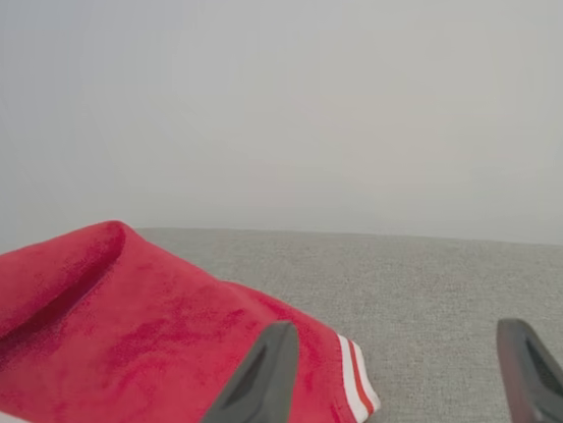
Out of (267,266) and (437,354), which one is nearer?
(437,354)

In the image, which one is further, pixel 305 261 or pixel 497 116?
pixel 497 116

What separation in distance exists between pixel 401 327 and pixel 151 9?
40.0 centimetres

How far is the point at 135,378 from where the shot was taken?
0.741 feet

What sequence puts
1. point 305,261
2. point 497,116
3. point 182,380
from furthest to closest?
point 497,116 → point 305,261 → point 182,380

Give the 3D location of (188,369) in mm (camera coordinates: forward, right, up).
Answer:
(228, -40, -69)

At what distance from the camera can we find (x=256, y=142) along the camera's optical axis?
57.2cm

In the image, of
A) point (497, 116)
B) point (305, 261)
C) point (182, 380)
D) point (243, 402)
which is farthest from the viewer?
point (497, 116)

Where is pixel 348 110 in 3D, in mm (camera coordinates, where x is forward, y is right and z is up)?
(538, 71, 107)

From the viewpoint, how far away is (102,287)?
0.234 meters

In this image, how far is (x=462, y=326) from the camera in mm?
298

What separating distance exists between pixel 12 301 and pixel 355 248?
9.86 inches

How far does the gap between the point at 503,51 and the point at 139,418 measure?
0.460 meters

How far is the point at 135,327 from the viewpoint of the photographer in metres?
0.233

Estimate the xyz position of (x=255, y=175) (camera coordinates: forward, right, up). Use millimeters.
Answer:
(588, -27, 39)

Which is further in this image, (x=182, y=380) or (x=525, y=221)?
(x=525, y=221)

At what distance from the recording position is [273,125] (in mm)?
560

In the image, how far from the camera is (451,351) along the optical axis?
0.913ft

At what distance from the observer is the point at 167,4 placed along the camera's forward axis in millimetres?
528

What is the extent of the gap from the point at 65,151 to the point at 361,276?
39.9 centimetres

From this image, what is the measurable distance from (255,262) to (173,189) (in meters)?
0.240

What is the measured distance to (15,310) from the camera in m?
0.217

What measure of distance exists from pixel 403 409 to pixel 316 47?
381mm
